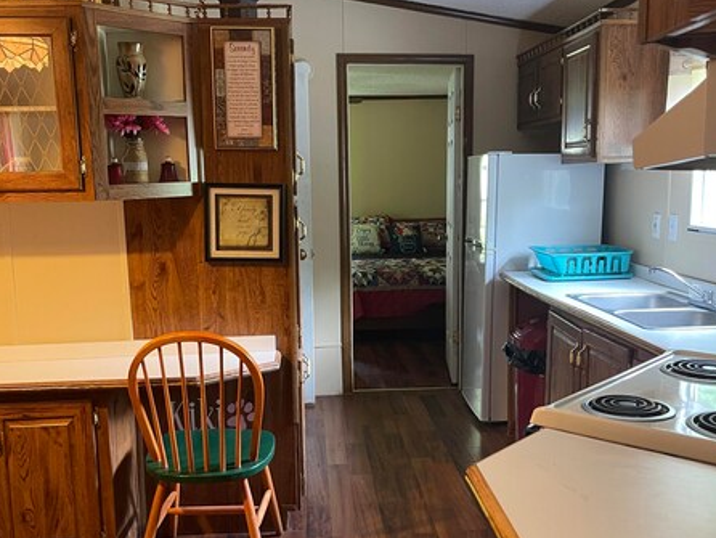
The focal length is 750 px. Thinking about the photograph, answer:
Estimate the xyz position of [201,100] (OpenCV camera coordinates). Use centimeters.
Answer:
(-59, -63, 287)

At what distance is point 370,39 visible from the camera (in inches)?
185

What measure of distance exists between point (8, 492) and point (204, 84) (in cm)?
162

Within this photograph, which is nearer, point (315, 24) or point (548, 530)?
point (548, 530)

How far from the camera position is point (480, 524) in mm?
3009

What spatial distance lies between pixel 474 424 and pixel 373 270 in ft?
7.09

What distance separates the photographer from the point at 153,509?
2.56 meters

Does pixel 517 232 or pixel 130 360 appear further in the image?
pixel 517 232

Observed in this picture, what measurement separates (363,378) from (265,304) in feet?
7.61

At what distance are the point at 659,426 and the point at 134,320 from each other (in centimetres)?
215

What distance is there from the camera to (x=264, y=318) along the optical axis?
3.01 meters

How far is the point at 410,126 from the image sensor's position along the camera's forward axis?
766 cm

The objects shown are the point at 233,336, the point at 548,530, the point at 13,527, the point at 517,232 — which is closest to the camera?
the point at 548,530

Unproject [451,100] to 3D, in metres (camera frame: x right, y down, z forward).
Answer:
(0.61, -1.09, 4.98)

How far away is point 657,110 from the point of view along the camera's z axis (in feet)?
11.7

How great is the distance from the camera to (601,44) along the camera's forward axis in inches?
136

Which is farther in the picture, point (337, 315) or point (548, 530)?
point (337, 315)

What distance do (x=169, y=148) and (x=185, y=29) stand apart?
43 cm

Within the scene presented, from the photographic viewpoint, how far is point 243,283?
2990mm

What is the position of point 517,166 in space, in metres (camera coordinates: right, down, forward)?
(0.84, -0.54, 4.02)

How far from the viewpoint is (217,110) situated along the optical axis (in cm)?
287

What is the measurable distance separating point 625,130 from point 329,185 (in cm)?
189

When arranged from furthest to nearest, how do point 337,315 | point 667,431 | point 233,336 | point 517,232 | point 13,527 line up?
point 337,315
point 517,232
point 233,336
point 13,527
point 667,431
